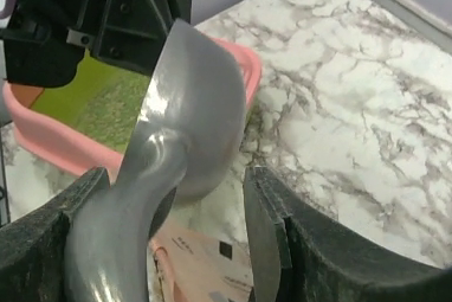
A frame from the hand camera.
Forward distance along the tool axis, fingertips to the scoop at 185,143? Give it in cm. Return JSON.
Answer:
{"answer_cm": 0.6}
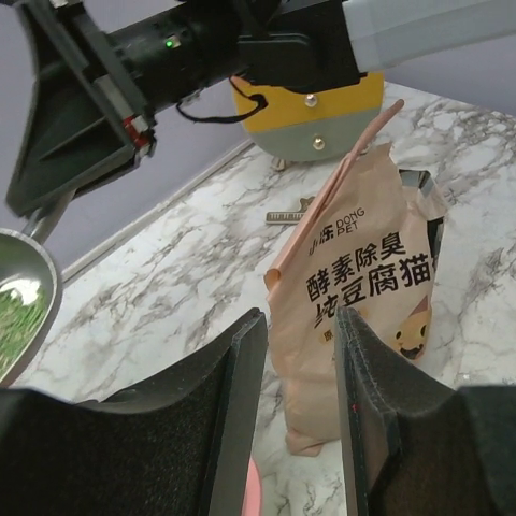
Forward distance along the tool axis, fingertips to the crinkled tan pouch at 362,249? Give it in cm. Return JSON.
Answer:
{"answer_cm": 15.4}
